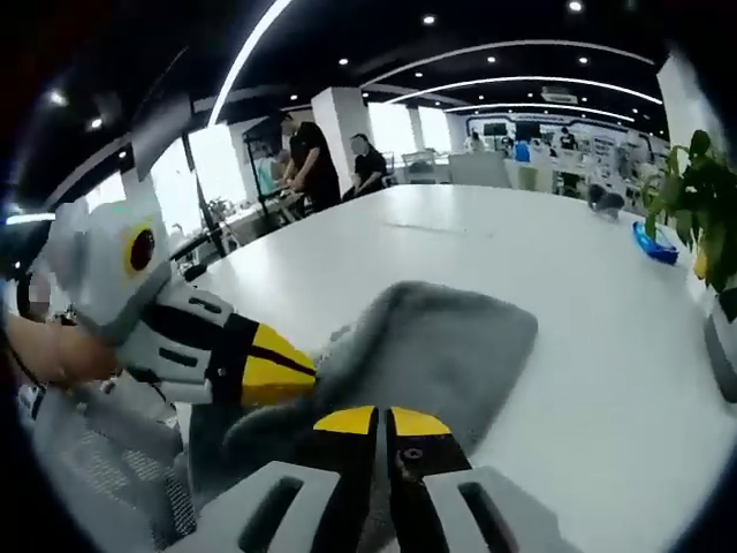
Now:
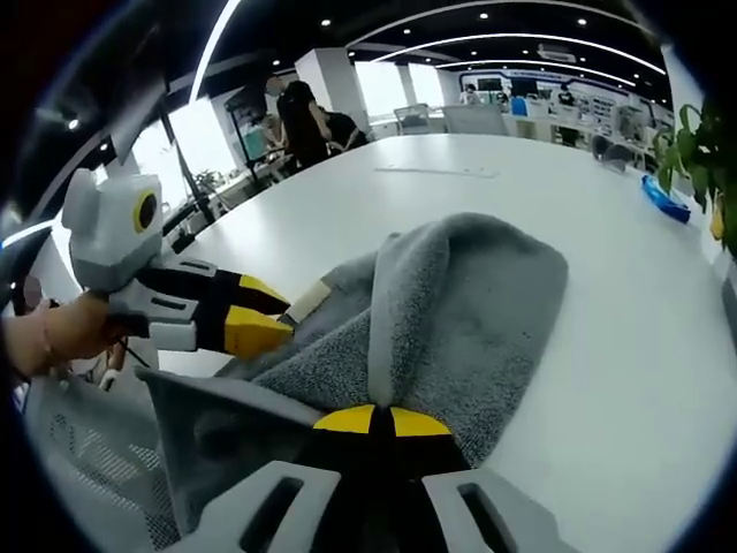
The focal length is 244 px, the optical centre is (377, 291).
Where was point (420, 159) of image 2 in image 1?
[419, 215]
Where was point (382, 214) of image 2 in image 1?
[380, 273]
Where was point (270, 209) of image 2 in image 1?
[276, 252]
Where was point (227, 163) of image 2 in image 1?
[239, 193]
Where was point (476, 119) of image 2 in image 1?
[478, 168]
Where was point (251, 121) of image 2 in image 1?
[265, 156]
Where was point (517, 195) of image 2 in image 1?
[505, 255]
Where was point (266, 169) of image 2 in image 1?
[276, 205]
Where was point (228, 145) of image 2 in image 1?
[242, 176]
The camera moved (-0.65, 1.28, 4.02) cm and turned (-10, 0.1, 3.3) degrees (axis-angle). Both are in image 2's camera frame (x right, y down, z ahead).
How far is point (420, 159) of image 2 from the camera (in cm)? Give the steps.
Same point in image 1: (419, 215)
Lens distortion: too large to triangulate
Depth by eye ≈ 56.5 cm
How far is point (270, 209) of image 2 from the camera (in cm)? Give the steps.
Same point in image 1: (276, 252)
Lens distortion: too large to triangulate
Depth by eye ≈ 52.9 cm
